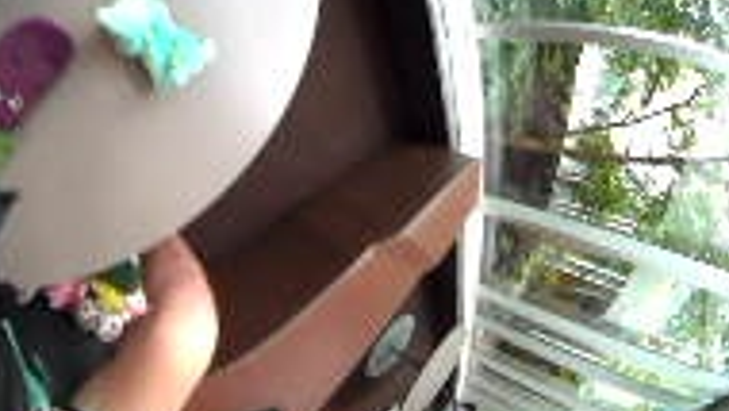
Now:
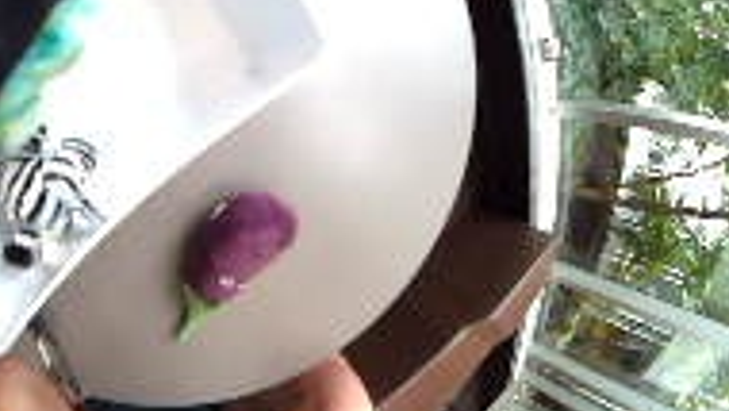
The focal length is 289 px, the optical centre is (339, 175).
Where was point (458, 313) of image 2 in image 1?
[363, 230]
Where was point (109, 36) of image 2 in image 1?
out of view
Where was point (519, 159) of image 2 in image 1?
[435, 83]
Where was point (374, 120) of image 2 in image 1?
out of view
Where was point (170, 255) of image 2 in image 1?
out of view
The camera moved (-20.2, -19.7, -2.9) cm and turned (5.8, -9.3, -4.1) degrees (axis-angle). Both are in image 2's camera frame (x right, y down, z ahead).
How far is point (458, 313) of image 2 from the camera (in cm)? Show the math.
In image 1: (363, 230)
Lens distortion: too large to triangulate
Depth by eye ≈ 94.7 cm
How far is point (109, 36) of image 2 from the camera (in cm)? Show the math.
In image 1: out of view, so can't triangulate
Depth by eye ≈ 20.8 cm
